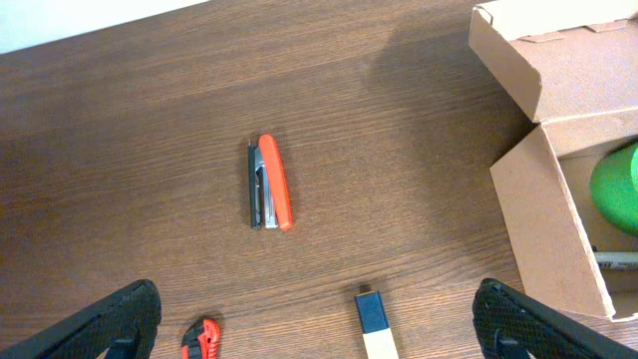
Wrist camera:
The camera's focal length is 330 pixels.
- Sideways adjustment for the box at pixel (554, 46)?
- Right by 20.8cm
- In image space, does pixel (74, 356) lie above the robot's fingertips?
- No
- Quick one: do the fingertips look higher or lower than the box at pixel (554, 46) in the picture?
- Lower
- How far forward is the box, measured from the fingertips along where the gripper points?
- Approx. 23.6cm
